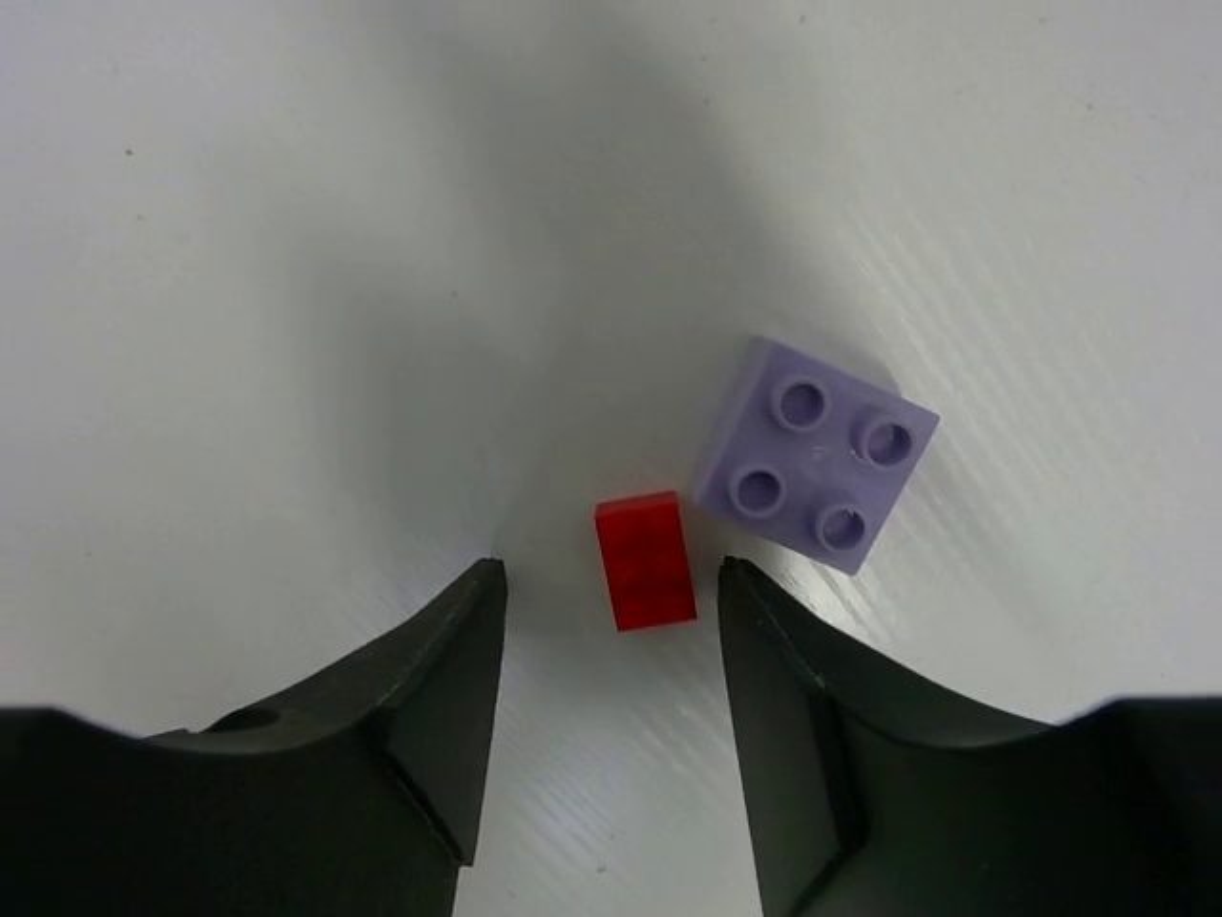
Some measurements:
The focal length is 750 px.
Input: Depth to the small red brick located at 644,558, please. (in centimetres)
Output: 14.2 cm.
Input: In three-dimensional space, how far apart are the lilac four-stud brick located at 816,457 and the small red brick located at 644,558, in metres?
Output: 0.038 m.
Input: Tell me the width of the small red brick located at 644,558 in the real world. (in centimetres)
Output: 1.6 cm.
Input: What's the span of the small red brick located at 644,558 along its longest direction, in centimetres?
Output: 2.5 cm.
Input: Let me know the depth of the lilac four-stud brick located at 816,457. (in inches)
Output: 4.9 in.
